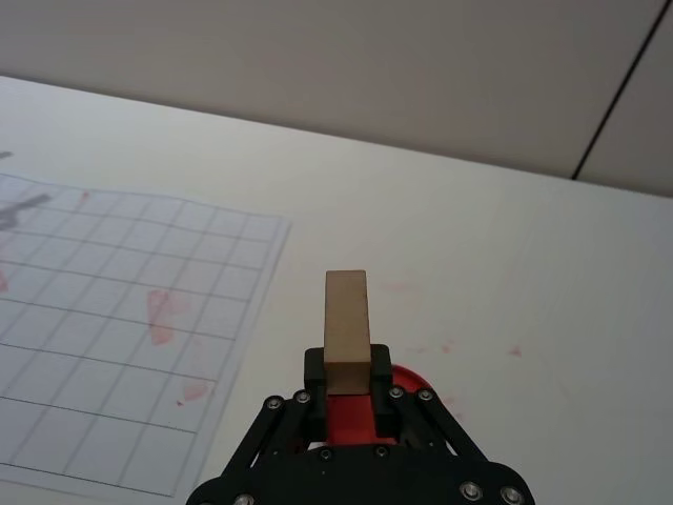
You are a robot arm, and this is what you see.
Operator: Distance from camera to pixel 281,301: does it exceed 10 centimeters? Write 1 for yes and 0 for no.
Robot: 1
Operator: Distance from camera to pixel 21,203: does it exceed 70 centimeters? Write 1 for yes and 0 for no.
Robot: 0
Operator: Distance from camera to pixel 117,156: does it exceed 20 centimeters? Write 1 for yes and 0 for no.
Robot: 1
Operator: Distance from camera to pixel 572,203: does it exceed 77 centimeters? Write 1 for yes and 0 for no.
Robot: 0
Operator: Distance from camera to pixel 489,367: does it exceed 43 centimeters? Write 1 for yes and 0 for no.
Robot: 0
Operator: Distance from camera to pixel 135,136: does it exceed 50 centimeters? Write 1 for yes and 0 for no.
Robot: 0
